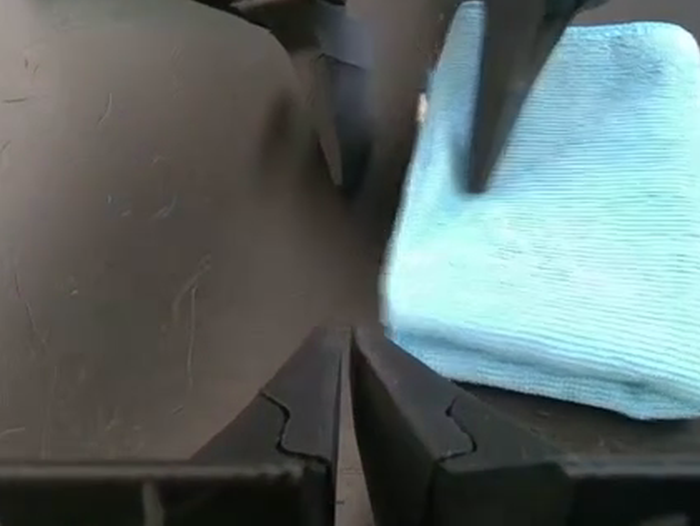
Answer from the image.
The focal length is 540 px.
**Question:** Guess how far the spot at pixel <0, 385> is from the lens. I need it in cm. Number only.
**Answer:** 19.1

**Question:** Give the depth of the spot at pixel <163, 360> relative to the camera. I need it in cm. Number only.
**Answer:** 19.2

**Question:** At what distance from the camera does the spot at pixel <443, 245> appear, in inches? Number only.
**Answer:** 7.1

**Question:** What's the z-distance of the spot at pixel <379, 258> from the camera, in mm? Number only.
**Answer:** 210

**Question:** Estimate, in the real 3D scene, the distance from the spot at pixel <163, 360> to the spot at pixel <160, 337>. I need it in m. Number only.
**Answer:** 0.010

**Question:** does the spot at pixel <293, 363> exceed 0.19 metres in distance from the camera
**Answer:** Nope

